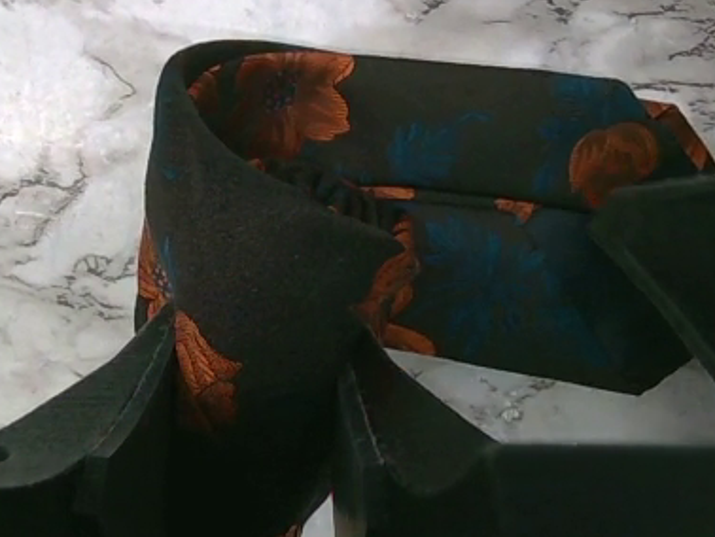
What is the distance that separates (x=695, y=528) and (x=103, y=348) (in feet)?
0.585

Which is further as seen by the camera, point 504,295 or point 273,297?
point 504,295

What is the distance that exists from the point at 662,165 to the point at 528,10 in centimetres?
6.5

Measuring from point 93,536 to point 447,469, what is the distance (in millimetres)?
33

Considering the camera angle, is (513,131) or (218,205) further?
(513,131)

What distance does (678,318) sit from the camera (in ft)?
0.501

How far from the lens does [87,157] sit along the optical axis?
0.189m

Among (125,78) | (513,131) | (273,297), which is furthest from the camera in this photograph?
(125,78)

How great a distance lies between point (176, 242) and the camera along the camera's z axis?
0.128 meters

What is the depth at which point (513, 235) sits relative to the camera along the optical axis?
171 millimetres

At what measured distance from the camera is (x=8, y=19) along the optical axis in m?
0.186

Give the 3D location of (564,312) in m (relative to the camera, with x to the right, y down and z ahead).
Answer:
(0.048, 0.010, 0.179)

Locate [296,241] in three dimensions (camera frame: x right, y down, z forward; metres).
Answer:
(-0.010, -0.005, 0.122)

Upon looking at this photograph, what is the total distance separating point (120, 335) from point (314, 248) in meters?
0.091

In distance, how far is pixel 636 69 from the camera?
0.664 ft

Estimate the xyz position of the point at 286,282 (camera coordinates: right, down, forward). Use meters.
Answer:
(-0.012, 0.002, 0.121)

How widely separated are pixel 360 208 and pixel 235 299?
52 millimetres

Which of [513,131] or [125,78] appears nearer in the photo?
[513,131]

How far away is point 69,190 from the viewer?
189 mm

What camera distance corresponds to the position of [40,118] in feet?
0.616

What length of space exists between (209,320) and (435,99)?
0.076 meters

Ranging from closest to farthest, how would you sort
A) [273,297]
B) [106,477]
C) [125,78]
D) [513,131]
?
[106,477]
[273,297]
[513,131]
[125,78]

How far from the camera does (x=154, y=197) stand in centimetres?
13.7
